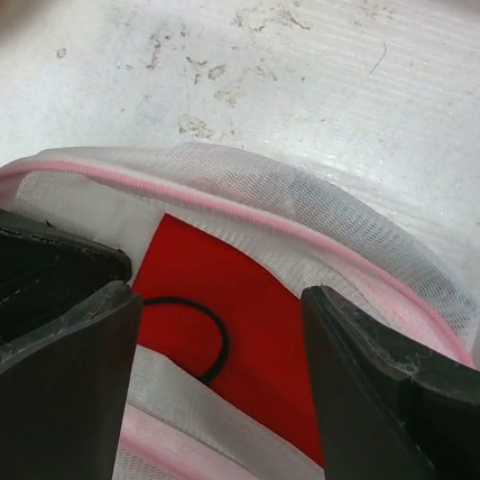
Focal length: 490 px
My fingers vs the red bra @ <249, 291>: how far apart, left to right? From here, 0.012 m right.
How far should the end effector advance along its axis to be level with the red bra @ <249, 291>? Around 0.031 m forward.
